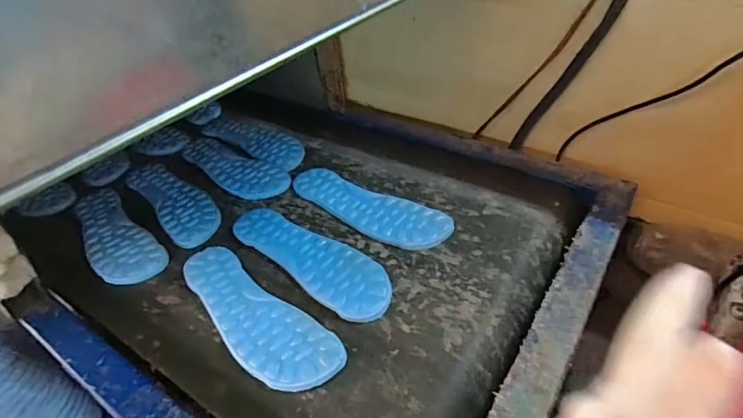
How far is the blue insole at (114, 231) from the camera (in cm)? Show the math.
Endpoints: (78, 200), (147, 280)
Actual span ≈ 14.8 cm
Apparent span = √((147 - 78)² + (280 - 200)²) = 106 px
Focal length ≈ 450 px
Depth = focal length · actual span / apparent span = 450 · 14.8 / 106 = 62.8 cm
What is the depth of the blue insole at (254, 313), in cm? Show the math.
Endpoints: (184, 263), (330, 379)
Actual span ≈ 21.1 cm
Apparent span = √((330 - 184)² + (379 - 263)²) = 186 px
Depth = focal length · actual span / apparent span = 450 · 21.1 / 186 = 51.0 cm
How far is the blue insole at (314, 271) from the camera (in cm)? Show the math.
Endpoints: (243, 214), (386, 311)
Actual span ≈ 22.0 cm
Apparent span = √((386 - 243)² + (311 - 214)²) = 173 px
Depth = focal length · actual span / apparent span = 450 · 22.0 / 173 = 57.2 cm
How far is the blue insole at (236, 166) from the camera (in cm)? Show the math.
Endpoints: (184, 147), (286, 190)
Actual span ≈ 18.4 cm
Apparent span = √((286 - 184)² + (190 - 147)²) = 111 px
Depth = focal length · actual span / apparent span = 450 · 18.4 / 111 = 74.6 cm
